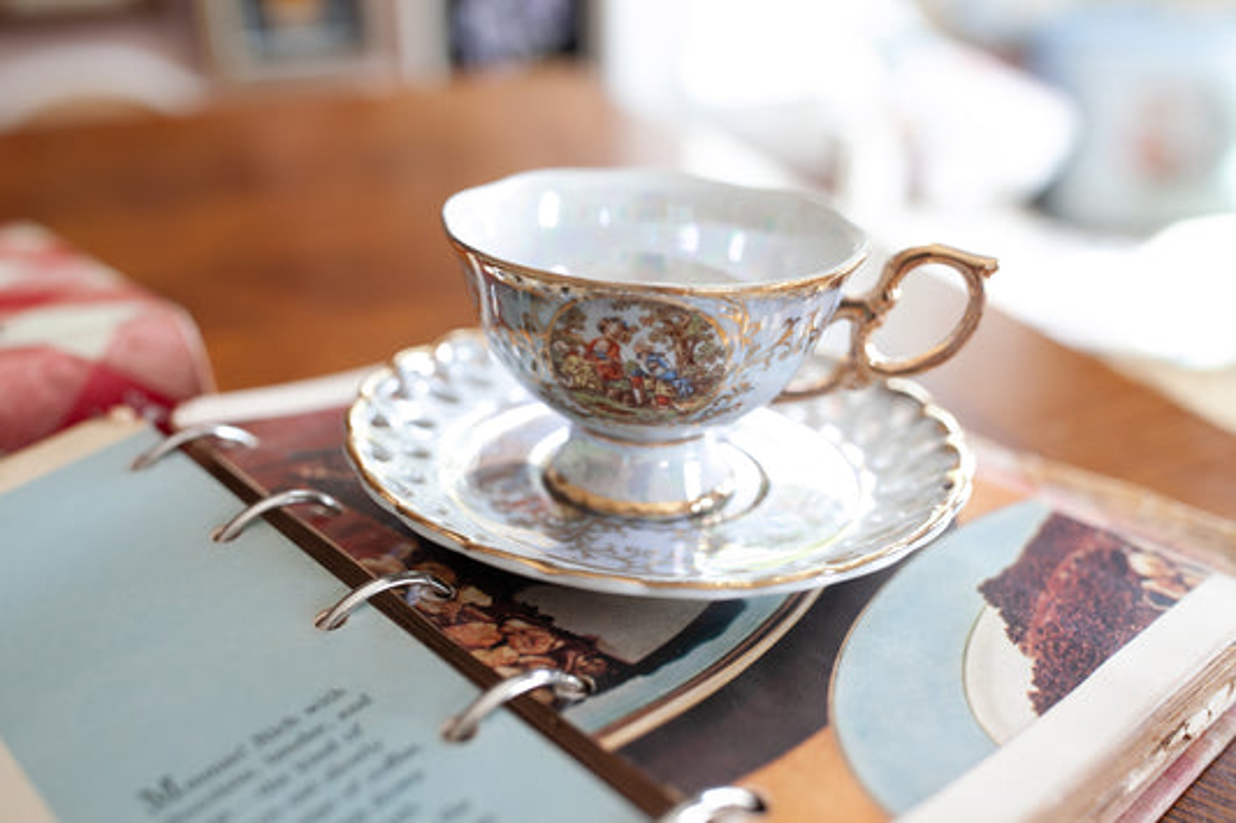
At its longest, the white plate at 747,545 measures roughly 14 cm.
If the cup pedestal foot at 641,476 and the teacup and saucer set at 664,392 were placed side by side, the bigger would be the teacup and saucer set.
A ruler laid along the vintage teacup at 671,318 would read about 11 cm.
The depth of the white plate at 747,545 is 37 cm.
